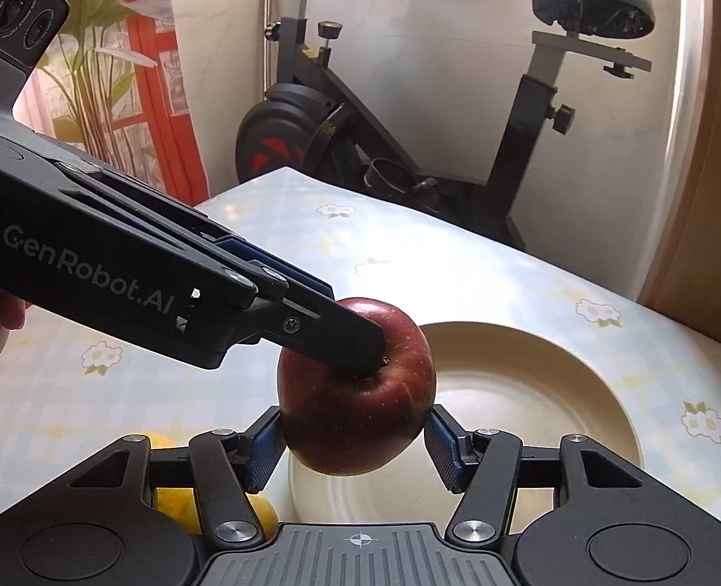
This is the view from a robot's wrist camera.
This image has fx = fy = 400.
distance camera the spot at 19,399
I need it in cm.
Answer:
Approx. 25.6 centimeters
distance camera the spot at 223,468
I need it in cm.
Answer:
Approx. 7.6 centimeters
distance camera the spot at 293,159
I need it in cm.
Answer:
Approx. 100.1 centimeters
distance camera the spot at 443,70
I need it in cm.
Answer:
Approx. 93.6 centimeters
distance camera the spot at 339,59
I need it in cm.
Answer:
Approx. 109.0 centimeters
